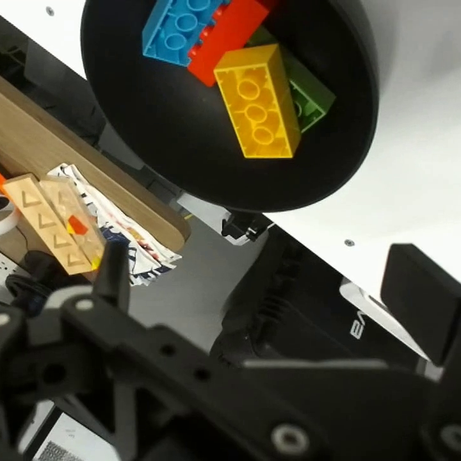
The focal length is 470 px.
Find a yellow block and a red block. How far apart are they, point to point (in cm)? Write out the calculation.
Yellow block: at (253, 105), depth ≈ 27.1 cm
Red block: at (226, 39), depth ≈ 26.1 cm
Difference in the image plane ≈ 3.8 cm
Depth difference = 27.1 − 26.1 = 1.0 cm
Distance = √(difference in the image plane² + depth difference²) = √(3.8² + 1.0²) = 3.9 cm
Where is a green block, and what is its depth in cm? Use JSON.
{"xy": [312, 97], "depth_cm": 27.2}
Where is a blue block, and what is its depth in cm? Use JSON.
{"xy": [173, 31], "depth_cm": 26.4}
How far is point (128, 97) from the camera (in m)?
0.308
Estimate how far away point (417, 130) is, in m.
0.279
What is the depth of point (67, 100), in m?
0.942
